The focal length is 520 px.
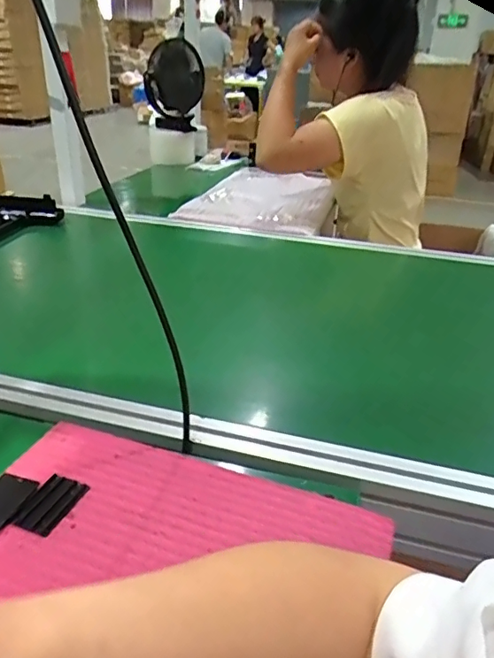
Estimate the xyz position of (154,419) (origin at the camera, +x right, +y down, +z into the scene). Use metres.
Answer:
(-0.095, 0.093, 0.533)

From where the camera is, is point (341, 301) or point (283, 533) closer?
point (283, 533)

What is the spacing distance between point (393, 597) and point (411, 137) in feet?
3.53

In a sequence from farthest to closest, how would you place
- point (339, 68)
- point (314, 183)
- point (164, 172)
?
1. point (164, 172)
2. point (314, 183)
3. point (339, 68)

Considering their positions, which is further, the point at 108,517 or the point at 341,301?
the point at 341,301

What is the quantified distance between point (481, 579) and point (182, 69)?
1.57 meters

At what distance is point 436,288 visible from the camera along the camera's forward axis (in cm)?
105.5

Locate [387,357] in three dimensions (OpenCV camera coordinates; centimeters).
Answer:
(36.7, 7.5, 136.0)

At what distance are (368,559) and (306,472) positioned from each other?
17.5 cm

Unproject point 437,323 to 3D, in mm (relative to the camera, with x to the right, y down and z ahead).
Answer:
(427, -13, 1165)

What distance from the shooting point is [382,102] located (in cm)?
113.3

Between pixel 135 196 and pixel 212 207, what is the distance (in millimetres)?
602

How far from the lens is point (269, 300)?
1353 millimetres

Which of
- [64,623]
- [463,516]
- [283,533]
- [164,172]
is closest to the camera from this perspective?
[64,623]

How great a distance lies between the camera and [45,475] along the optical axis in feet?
1.46

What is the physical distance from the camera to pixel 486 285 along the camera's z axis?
991mm

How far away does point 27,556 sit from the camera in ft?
1.24

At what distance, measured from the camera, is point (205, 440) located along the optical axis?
1.673ft

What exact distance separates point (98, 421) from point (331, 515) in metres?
0.26

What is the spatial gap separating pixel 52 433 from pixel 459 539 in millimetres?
387

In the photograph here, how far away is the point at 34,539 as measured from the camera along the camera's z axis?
391 millimetres

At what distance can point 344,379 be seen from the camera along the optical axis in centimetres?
153.6

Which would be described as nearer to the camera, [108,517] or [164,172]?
[108,517]
